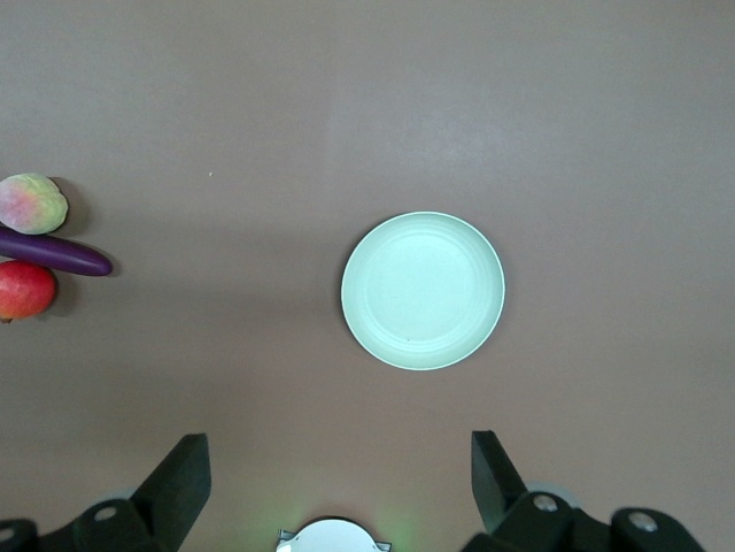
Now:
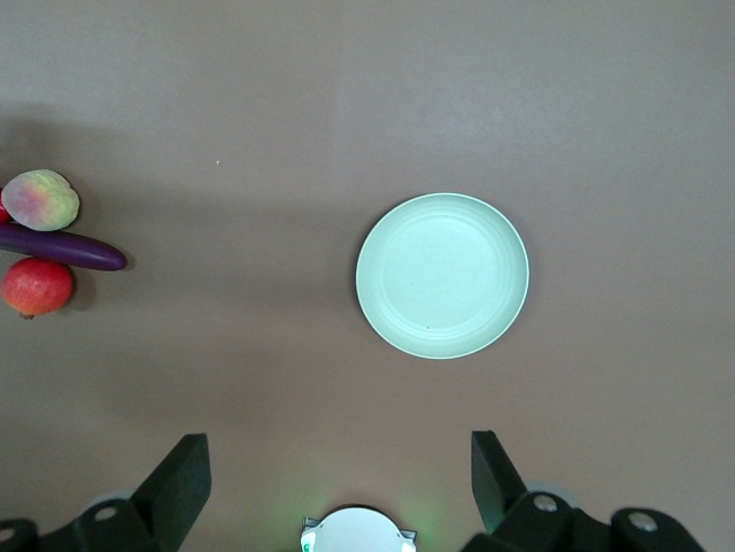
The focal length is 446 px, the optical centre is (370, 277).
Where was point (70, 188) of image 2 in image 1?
[59, 192]
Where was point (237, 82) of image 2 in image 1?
[233, 99]
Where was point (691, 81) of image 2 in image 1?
[649, 120]
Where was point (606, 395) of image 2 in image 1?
[575, 407]
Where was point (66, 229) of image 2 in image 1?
[52, 233]
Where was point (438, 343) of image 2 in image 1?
[418, 355]
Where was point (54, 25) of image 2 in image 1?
[55, 36]
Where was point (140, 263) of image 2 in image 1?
[126, 270]
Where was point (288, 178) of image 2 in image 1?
[279, 192]
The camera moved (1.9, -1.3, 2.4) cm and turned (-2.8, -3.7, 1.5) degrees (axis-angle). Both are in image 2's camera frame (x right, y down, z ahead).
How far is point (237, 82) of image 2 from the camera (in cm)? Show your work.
In image 1: (233, 99)
Lens distortion: small
Without the rotation = (233, 99) rotated by (2.8, 3.7, -1.5) degrees = (257, 80)
Parallax in x = 257 − 237 = 20 px
Pixels from centre = 257 − 370 = -113 px
Depth = (focal length × move right − pixels from centre × move ahead) ÷ parallax = (446 × 1.9 − (-113) × 2.4) ÷ 20 = (847.4 − (-271.2)) ÷ 20 = 1118.6 ÷ 20 = 55.9 cm
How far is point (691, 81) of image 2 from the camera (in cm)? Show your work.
In image 1: (649, 120)
Lens distortion: small
Without the rotation = (649, 120) rotated by (2.8, 3.7, -1.5) degrees = (692, 79)
Parallax in y = 79 − 81 = -2 px, too small to triangulate
Estimated depth ≈ 53.1 cm
